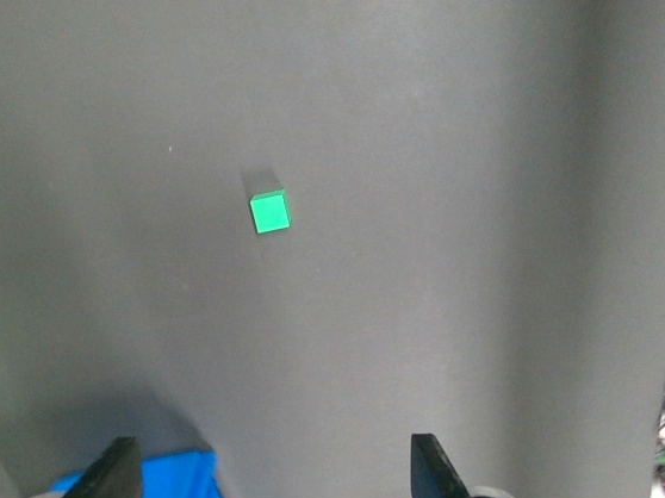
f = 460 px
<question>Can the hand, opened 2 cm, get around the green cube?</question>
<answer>nope</answer>
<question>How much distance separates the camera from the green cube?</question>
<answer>around 50 cm</answer>
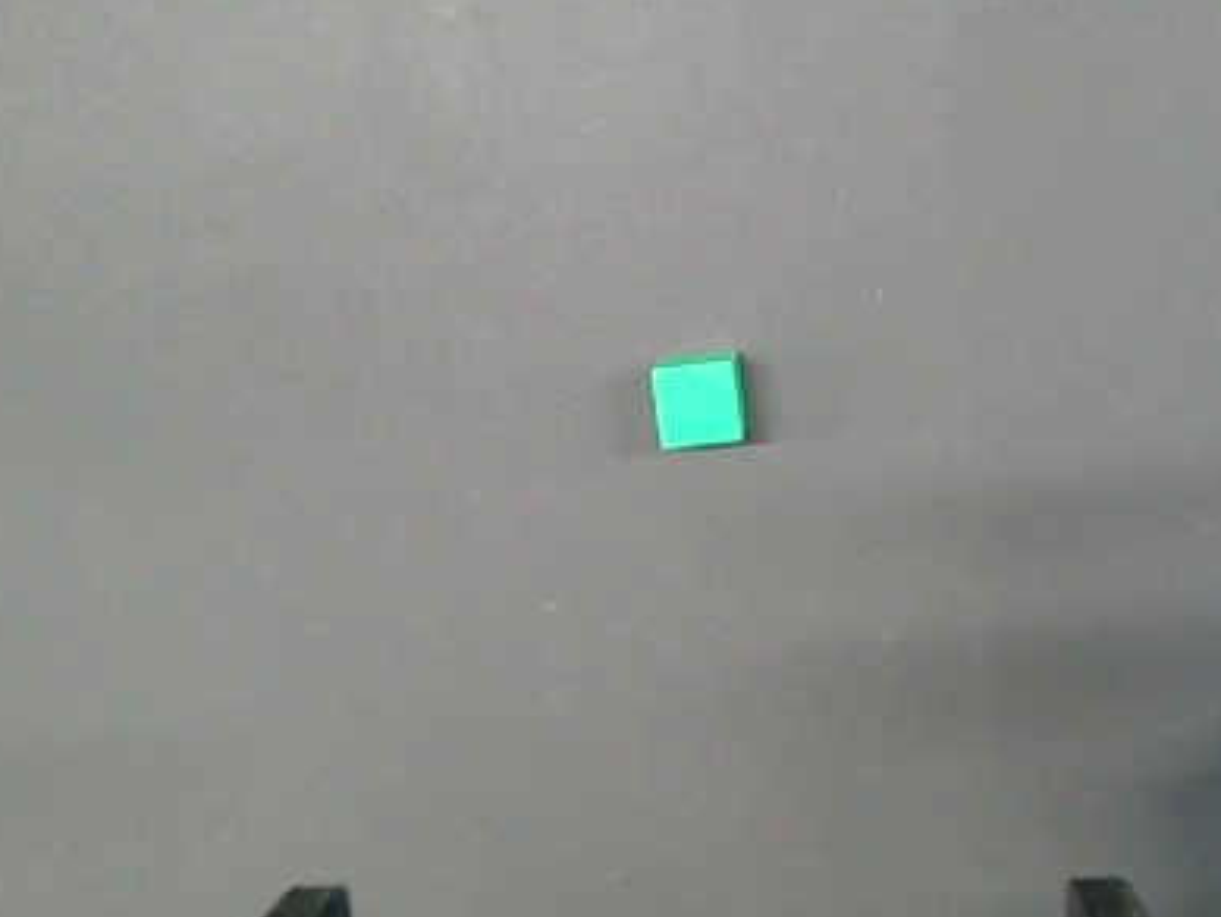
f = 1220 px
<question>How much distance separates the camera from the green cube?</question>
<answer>around 53 cm</answer>
